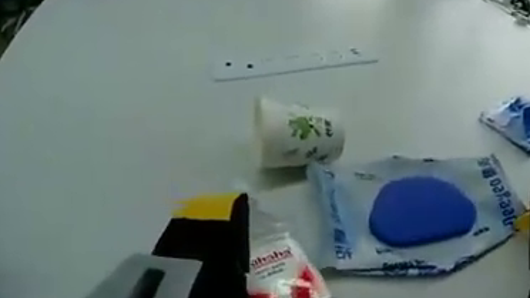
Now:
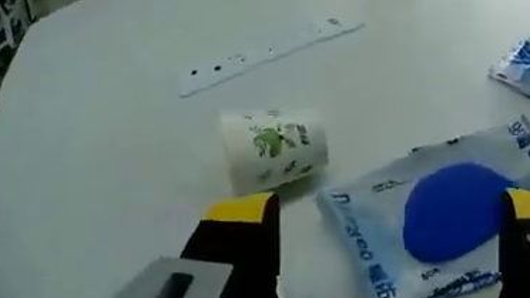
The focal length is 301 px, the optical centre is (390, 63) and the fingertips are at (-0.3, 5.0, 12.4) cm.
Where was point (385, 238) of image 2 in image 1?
[353, 214]
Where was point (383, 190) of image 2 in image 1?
[364, 179]
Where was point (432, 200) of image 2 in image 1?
[400, 198]
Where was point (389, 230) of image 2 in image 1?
[359, 209]
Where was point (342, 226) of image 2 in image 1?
[323, 193]
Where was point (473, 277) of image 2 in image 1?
[420, 265]
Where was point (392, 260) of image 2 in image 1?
[354, 231]
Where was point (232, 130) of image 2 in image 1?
[270, 111]
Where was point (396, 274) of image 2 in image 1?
[355, 242]
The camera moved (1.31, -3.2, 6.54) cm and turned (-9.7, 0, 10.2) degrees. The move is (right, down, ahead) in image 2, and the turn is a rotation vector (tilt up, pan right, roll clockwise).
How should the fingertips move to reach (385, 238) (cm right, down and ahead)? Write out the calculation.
Same point in image 1: (353, 214)
Lens distortion: significant, but it mostly cancels in the depth
Without the rotation = (353, 214) rotated by (9.7, 0, -10.2) degrees = (377, 159)
Disparity in y = 159 − 238 = -79 px
Pixels from centre = 159 − 63 = 96 px
Depth = (focal length × move down − pixels from centre × move ahead) / disparity = (301 × (-3.2) − 96 × 6.54) / (-79) = (-963.2 − 627.84) / (-79) = -1591.04 / (-79) = 20.1 cm
Right of the camera ≈ -0.4 cm
Down from the camera ≈ 13.4 cm
From the fingertips = (right, down, depth) − fingertips = (-0.4, 13.4, 20.1) − (-0.3, 5.0, 12.4) = (-0.1, 8.4, 7.7) cm
Between the fingers? no
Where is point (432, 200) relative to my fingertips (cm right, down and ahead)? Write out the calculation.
Same point in image 1: (400, 198)
Lens distortion: significant, but it mostly cancels in the depth
Without the rotation = (400, 198) rotated by (9.7, 0, -10.2) degrees = (417, 137)
Disparity in y = 137 − 200 = -63 px
Pixels from centre = 137 − 63 = 74 px
Depth = (focal length × move down − pixels from centre × move ahead) / disparity = (301 × (-3.2) − 74 × 6.54) / (-63) = (-963.2 − 483.96) / (-63) = -1447.16 / (-63) = 23.0 cm
Right of the camera ≈ 3.5 cm
Down from the camera ≈ 11.4 cm
From the fingertips = (right, down, depth) − fingertips = (3.5, 11.4, 23.0) − (-0.3, 5.0, 12.4) = (3.8, 6.4, 10.6) cm
Between the fingers? no
